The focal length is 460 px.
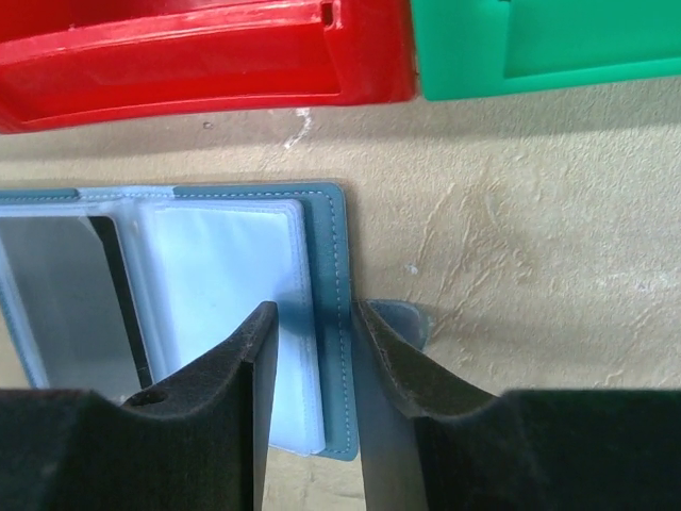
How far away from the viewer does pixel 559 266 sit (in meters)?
0.135

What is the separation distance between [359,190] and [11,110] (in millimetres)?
97

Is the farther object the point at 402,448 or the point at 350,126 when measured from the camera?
the point at 350,126

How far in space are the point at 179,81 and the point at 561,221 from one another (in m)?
0.106

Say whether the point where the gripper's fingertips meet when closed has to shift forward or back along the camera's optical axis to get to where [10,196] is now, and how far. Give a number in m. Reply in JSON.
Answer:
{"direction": "forward", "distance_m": 0.025}

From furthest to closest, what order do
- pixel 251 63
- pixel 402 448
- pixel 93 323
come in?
pixel 93 323
pixel 251 63
pixel 402 448

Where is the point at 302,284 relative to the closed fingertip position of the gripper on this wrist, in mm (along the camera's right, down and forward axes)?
(-4, -8, 2)

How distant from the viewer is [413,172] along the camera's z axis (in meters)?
0.136

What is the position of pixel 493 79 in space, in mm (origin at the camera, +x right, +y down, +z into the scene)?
(29, -33, 89)

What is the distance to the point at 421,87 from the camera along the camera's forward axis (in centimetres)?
9.5

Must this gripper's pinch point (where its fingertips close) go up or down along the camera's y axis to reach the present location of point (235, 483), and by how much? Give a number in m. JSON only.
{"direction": "down", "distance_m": 0.019}

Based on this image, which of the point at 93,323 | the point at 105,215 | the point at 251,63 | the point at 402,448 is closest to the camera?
the point at 402,448

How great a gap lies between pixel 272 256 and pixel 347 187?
0.033m

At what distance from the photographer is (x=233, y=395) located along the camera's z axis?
0.076 m

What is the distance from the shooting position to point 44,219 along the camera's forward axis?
0.549 feet

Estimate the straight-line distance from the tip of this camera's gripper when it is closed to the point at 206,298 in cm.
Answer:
4.2

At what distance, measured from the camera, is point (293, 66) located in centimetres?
9.7

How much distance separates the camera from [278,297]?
15.6 centimetres

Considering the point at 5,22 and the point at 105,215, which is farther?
the point at 105,215

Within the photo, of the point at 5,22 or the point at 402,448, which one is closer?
the point at 402,448

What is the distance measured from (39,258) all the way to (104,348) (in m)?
0.044

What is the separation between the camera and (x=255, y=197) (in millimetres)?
148

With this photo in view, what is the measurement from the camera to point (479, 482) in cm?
4.3

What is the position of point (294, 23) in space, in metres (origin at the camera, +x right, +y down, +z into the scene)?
(-0.009, -0.043, 0.086)

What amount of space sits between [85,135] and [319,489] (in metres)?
0.166

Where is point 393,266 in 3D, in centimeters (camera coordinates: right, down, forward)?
(1.6, 0.4, 14.8)

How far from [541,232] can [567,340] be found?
35 mm
